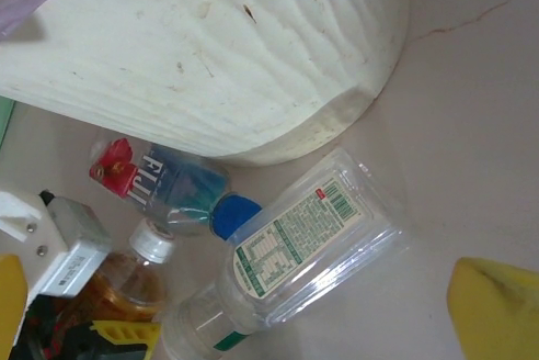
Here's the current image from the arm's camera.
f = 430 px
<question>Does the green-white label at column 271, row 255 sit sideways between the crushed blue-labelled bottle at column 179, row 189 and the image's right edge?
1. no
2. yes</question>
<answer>2</answer>
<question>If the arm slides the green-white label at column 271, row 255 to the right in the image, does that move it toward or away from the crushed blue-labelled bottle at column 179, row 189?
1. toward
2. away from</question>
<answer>2</answer>
